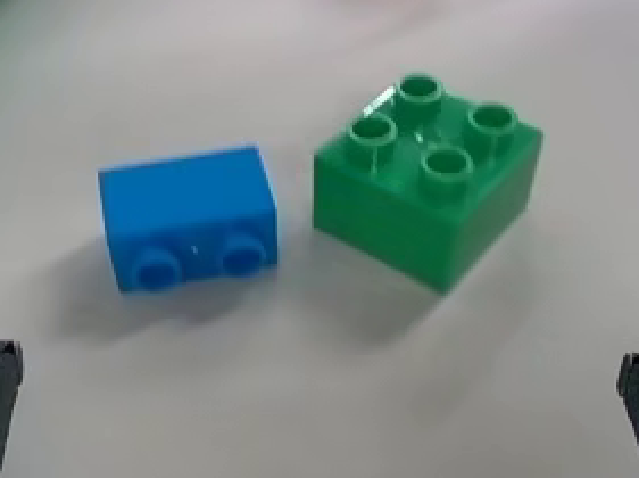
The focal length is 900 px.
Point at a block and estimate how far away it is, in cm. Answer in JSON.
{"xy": [424, 180], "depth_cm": 15.7}
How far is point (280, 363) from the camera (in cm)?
15.7
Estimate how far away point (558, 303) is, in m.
0.160
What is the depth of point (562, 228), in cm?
17.2
